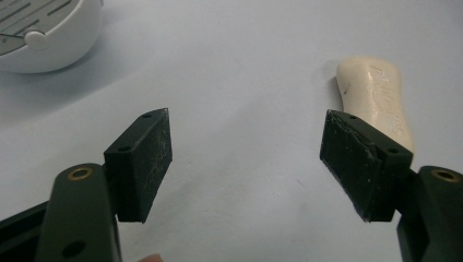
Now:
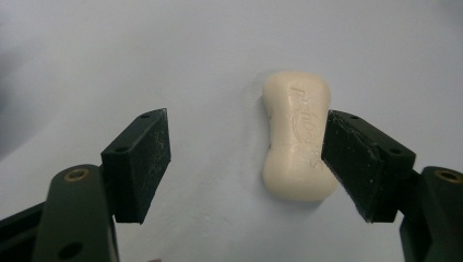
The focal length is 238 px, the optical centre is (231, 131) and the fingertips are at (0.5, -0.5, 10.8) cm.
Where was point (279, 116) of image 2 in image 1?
[357, 88]
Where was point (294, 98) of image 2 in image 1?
[373, 74]
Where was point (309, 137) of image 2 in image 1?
[389, 107]
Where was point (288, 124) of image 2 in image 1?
[369, 95]
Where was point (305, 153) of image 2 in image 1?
[387, 120]
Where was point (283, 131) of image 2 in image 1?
[363, 101]
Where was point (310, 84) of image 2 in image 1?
[387, 66]
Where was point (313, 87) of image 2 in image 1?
[390, 69]
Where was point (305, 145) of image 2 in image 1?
[386, 114]
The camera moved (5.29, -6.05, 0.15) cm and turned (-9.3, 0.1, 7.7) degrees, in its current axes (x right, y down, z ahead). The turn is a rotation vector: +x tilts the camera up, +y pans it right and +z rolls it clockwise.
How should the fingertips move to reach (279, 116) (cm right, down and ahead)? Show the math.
Match in image 1: (357, 88)
Lens distortion: small
Corrected for the turn = (357, 88) rotated by (9.3, -0.1, -7.7) degrees = (353, 29)
Shift in y = 29 - 116 = -87 px
Pixels from centre = 29 - 131 = -102 px
Depth = (focal length * move down - pixels from centre * move ahead) / shift = (238 * (-6.05) - (-102) * 0.15) / (-87) = (-1439.9 - (-15.3)) / (-87) = -1424.6 / (-87) = 16.4 cm
Right of the camera = (x - centre x) * depth / focal length = (279 - 231) * 16.4 / 238 = 3.3 cm
Down from the camera = (y - centre y) * depth / focal length = (116 - 131) * 16.4 / 238 = -1.0 cm
Offset = (right, down, depth) - fingertips = (3.3, -1.0, 16.4) - (0.5, -0.5, 10.8) = (2.8, -0.5, 5.6) cm
Would closing now pinch that exact spot? no
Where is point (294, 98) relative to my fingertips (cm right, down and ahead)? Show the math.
Match in image 1: (373, 74)
Lens distortion: small
Corrected for the turn = (373, 74) rotated by (9.3, -0.1, -7.7) degrees = (369, 11)
Shift in y = 11 - 98 = -87 px
Pixels from centre = 11 - 131 = -120 px
Depth = (focal length * move down - pixels from centre * move ahead) / shift = (238 * (-6.05) - (-120) * 0.15) / (-87) = (-1439.9 - (-18)) / (-87) = -1421.9 / (-87) = 16.3 cm
Right of the camera = (x - centre x) * depth / focal length = (294 - 231) * 16.3 / 238 = 4.3 cm
Down from the camera = (y - centre y) * depth / focal length = (98 - 131) * 16.3 / 238 = -2.3 cm
Offset = (right, down, depth) - fingertips = (4.3, -2.3, 16.3) - (0.5, -0.5, 10.8) = (3.8, -1.8, 5.5) cm
Would closing now pinch that exact spot? no
